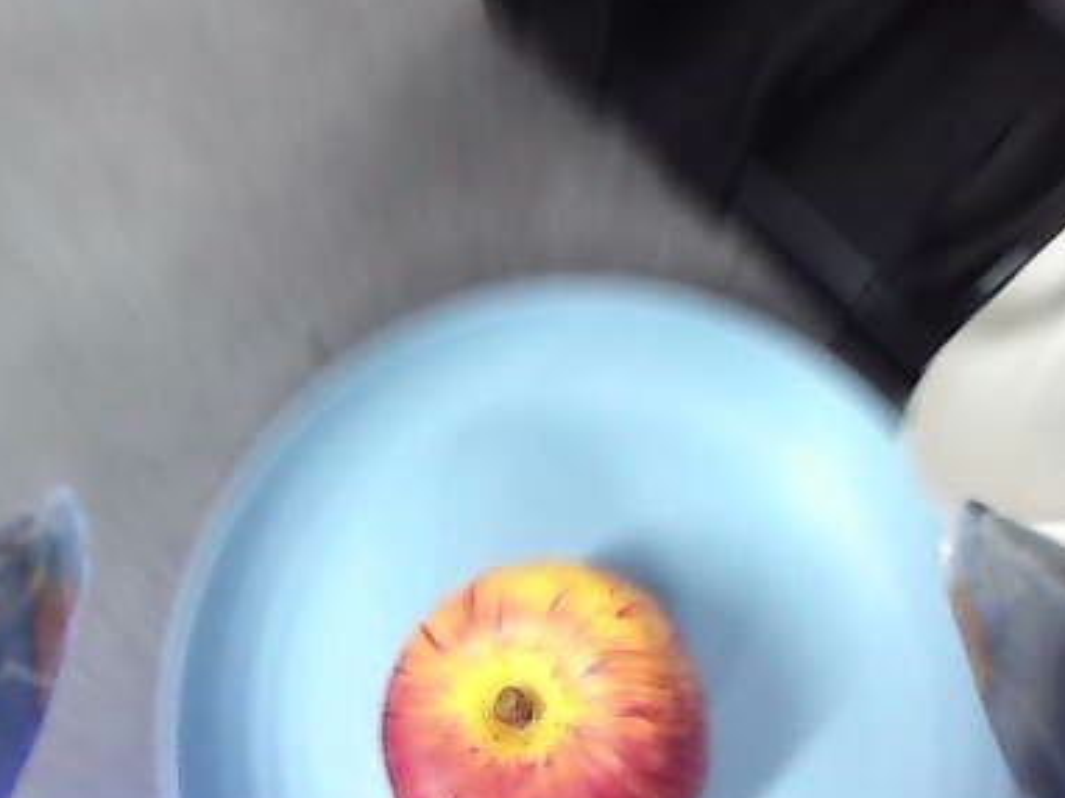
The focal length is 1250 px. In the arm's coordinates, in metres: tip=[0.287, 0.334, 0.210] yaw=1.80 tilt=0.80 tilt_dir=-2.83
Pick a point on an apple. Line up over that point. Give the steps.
Apple: at (539, 718)
Going straight down, the gripper lands at: (570, 684)
Gap right in the picture ≈ -0.006 m
Gap up in the picture ≈ -0.006 m
Picture right, in the arm's axes = (cos(yaw), sin(yaw)) = (cos(1.80), sin(1.80)) = (-0.227, 0.974)
Picture up, in the arm's axes = (-sin(yaw), cos(yaw)) = (-0.974, -0.227)
Move = gap right × picture right + gap up × picture up = -0.006 × (-0.227, 0.974) + (-0.006) × (-0.974, -0.227) = (0.007, -0.004) m
Goal = tip + move = (0.287, 0.334) + (0.007, -0.004) = (0.294, 0.330) m
Distance to move = √(0.007² + (-0.004)²) = 0.008 m
Lined up before moving (within 0.02 m)? 0.008 < 0.02, so yes
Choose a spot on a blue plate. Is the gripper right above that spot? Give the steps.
Blue plate: at (333, 548)
Going straight down, the gripper lands at: (570, 684)
Gap right in the picture ≈ -0.064 m
Gap up in the picture ≈ 0.042 m
Picture right, in the arm's axes = (cos(yaw), sin(yaw)) = (cos(1.80), sin(1.80)) = (-0.227, 0.974)
Picture up, in the arm's axes = (-sin(yaw), cos(yaw)) = (-0.974, -0.227)
Move = gap right × picture right + gap up × picture up = -0.064 × (-0.227, 0.974) + 0.042 × (-0.974, -0.227) = (-0.026, -0.072) m
Goal = tip + move = (0.287, 0.334) + (-0.026, -0.072) = (0.261, 0.262) m
Distance to move = √((-0.026)² + (-0.072)²) = 0.077 m
Lined up (within 0.02 m)? 0.077 ≥ 0.02, so no
